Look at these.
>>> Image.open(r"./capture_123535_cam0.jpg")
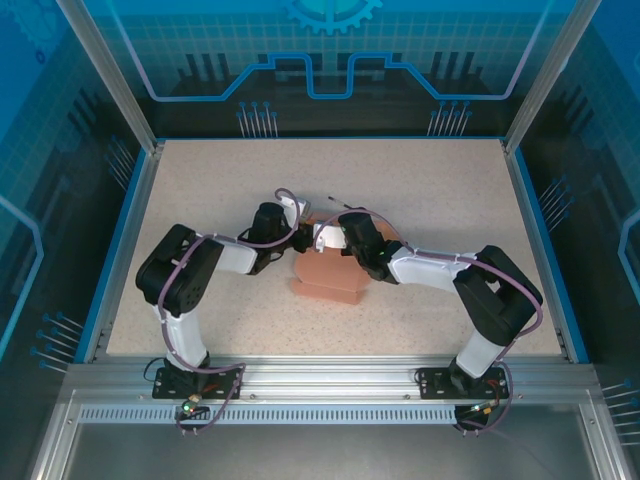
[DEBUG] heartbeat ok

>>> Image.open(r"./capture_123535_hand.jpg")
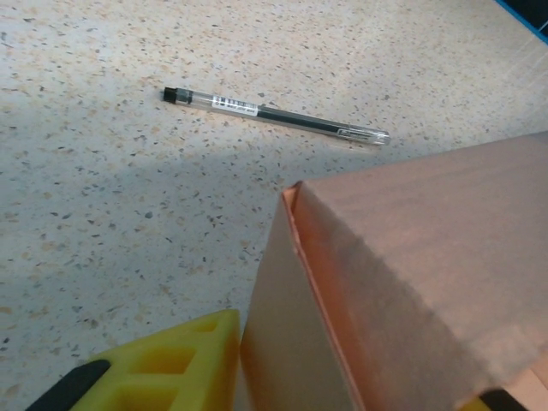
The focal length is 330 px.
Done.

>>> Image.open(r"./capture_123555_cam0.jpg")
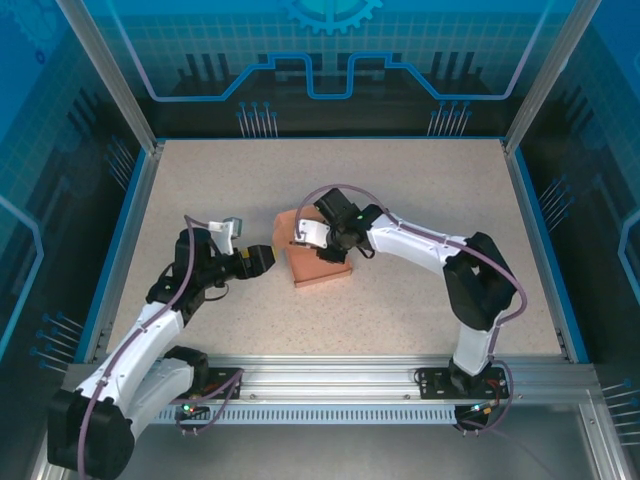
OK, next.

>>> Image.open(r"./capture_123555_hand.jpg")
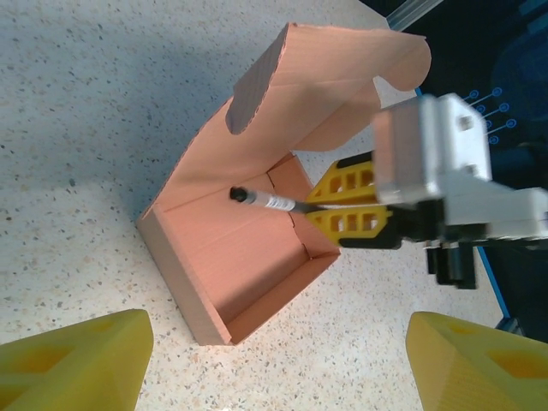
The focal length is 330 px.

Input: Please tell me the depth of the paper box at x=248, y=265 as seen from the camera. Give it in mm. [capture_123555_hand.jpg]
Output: 288mm
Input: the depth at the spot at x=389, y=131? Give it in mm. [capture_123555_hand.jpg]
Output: 137mm
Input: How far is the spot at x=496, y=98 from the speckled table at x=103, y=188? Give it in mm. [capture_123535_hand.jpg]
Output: 362mm
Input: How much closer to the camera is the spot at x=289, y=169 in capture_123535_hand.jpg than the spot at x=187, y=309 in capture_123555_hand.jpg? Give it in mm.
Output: 38mm
